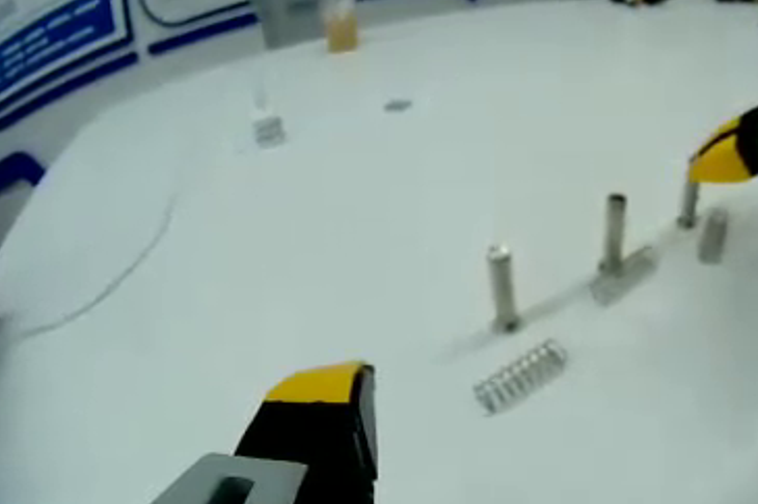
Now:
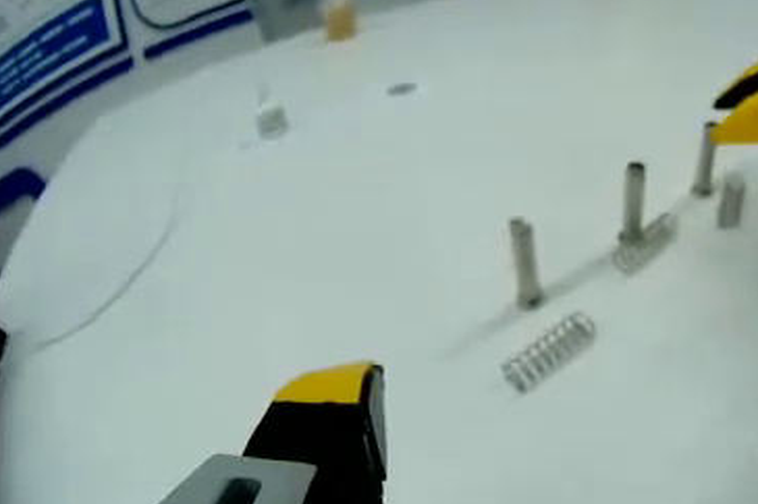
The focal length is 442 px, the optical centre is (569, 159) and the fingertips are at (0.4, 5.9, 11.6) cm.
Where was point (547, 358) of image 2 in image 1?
[519, 382]
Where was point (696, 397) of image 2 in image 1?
[668, 425]
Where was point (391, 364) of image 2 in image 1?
[380, 365]
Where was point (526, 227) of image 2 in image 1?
[504, 254]
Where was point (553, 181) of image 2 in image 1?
[537, 206]
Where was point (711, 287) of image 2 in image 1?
[690, 317]
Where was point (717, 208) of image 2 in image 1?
[699, 241]
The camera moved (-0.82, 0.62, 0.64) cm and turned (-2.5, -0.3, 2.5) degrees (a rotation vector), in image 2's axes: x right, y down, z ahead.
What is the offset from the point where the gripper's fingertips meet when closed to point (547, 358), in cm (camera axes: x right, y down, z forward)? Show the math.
Match in image 1: (519, 382)
Lens distortion: too large to triangulate
Depth: about 20.9 cm
Right of the camera: about -1.1 cm
Down from the camera: about 10.2 cm
From the fingertips = (right, down, depth) - fingertips = (-1.1, 10.2, 20.9) - (0.4, 5.9, 11.6) = (-1.5, 4.3, 9.3) cm
Is that point where the fingertips would close? no
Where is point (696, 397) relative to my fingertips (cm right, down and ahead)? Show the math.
Match in image 1: (668, 425)
Lens distortion: too large to triangulate
Depth: about 18.5 cm
Right of the camera: about 6.1 cm
Down from the camera: about 11.5 cm
From the fingertips = (right, down, depth) - fingertips = (6.1, 11.5, 18.5) - (0.4, 5.9, 11.6) = (5.7, 5.6, 6.9) cm
Is that point where the fingertips would close? no
